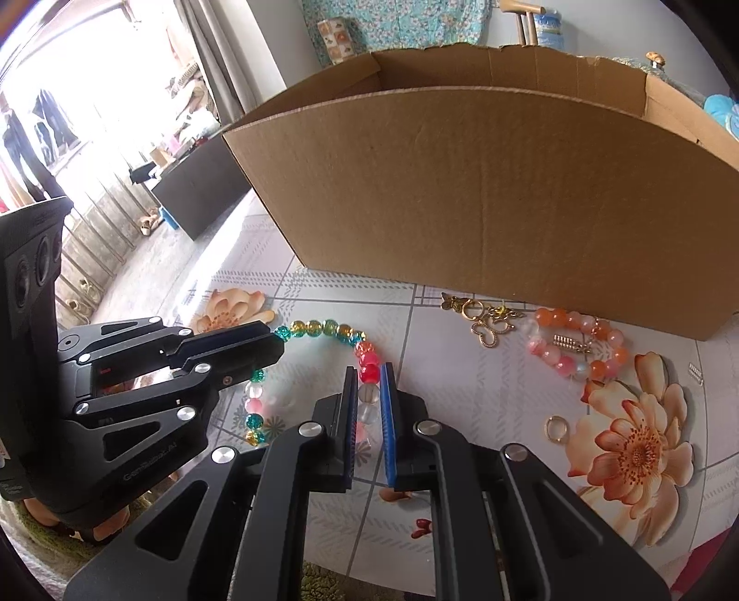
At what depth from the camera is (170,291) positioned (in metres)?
1.149

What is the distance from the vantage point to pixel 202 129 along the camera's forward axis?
1.180m

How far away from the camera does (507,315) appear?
14.1cm

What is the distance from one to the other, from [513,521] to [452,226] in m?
0.111

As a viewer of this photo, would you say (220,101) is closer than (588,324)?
No

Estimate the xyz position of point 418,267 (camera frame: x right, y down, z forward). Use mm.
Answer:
(29, -21, 153)

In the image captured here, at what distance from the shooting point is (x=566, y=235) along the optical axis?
0.091 m

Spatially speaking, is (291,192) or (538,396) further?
(291,192)

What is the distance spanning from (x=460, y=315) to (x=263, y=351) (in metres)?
0.106

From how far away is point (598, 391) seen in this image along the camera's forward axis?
4.02 inches

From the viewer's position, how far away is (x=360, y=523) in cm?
10.4

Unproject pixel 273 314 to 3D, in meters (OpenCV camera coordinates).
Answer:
(-0.064, 0.006, 0.190)

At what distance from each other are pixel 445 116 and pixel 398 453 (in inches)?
4.11

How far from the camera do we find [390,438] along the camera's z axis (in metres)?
0.080

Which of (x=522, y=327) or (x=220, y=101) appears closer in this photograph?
(x=522, y=327)

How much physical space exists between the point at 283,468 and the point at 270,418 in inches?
3.68

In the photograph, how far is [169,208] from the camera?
114.1 centimetres

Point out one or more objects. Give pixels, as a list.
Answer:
- orange-and-pink bracelet [580,344]
- lone gold ring [557,430]
